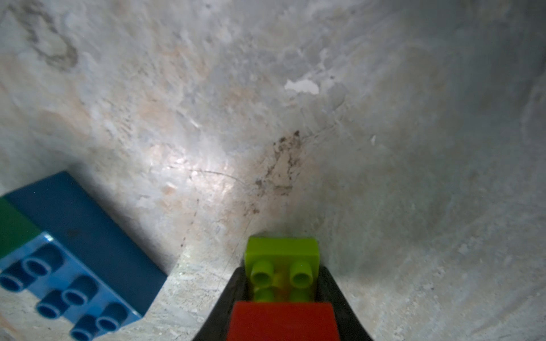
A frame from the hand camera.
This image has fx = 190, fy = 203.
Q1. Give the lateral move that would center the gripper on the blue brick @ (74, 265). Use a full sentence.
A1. Measured left/right from the fingertips, the blue brick @ (74, 265) sits 75mm left.

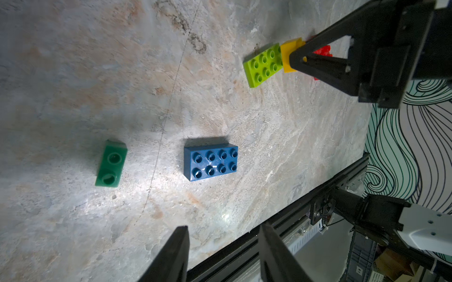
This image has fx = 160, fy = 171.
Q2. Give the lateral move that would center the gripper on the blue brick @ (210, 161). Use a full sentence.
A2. Measured left/right from the fingertips, the blue brick @ (210, 161) sits 14mm left.

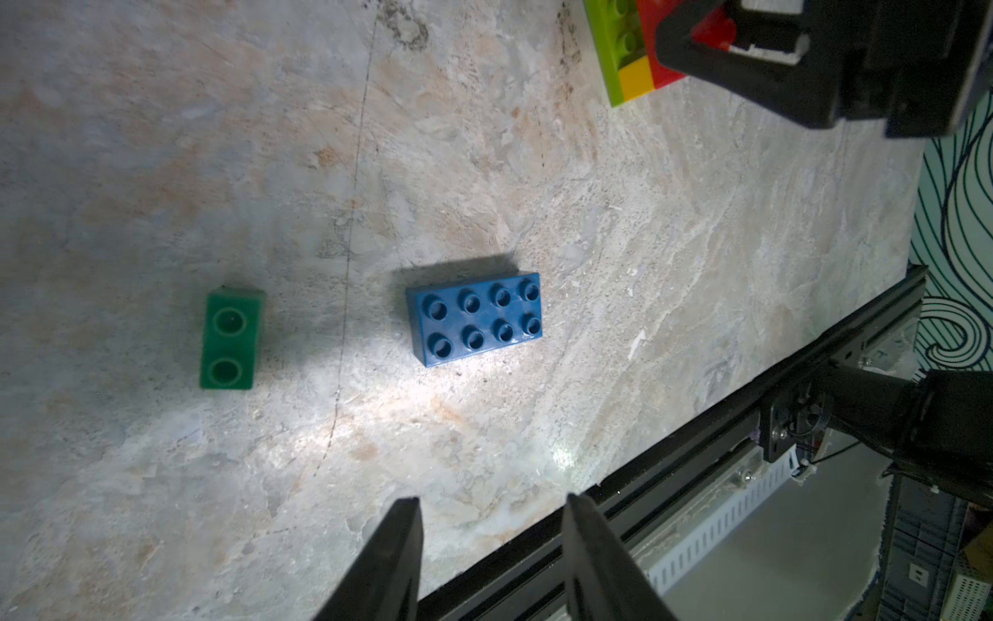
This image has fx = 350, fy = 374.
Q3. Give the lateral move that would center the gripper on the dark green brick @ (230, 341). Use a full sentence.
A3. Measured left/right from the fingertips, the dark green brick @ (230, 341) sits 89mm left.

